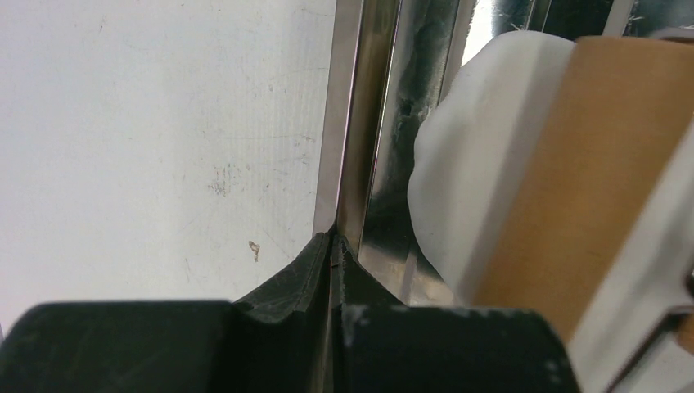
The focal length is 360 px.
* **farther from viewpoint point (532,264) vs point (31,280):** point (31,280)
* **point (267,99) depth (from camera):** 16 cm
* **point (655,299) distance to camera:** 11 cm
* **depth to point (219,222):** 19 cm
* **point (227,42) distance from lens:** 16 cm
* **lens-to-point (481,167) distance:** 12 cm
